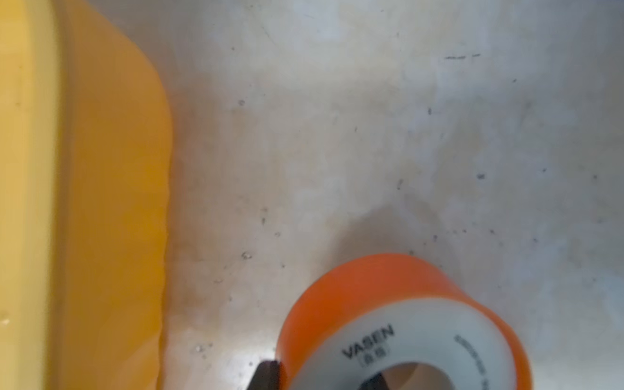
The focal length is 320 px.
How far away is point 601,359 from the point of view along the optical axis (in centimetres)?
11.5

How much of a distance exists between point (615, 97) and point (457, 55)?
56 mm

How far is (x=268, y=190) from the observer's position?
0.406ft

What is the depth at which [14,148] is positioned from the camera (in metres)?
0.123

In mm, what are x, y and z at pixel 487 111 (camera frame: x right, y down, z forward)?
(64, -28, 118)

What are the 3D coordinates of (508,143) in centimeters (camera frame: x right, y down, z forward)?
(7.1, -1.7, 11.7)

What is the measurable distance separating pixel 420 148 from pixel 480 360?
0.220 ft

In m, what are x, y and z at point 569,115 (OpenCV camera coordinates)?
(0.091, -0.026, 0.116)

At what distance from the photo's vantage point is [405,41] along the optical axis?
12.0 cm

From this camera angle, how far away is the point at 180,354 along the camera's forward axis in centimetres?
12.7

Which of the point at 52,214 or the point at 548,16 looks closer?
the point at 52,214

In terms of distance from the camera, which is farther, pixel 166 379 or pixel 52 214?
pixel 166 379

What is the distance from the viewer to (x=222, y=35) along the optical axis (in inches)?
4.91

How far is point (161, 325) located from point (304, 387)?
7.4 cm

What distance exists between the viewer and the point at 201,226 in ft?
0.413

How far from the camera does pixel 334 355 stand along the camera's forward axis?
75mm

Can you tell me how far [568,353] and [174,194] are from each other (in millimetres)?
157

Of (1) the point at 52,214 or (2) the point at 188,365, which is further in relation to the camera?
(2) the point at 188,365

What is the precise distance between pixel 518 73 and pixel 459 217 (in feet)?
0.172

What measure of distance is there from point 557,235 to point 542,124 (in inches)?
1.48

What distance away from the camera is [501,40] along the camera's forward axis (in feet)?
0.384
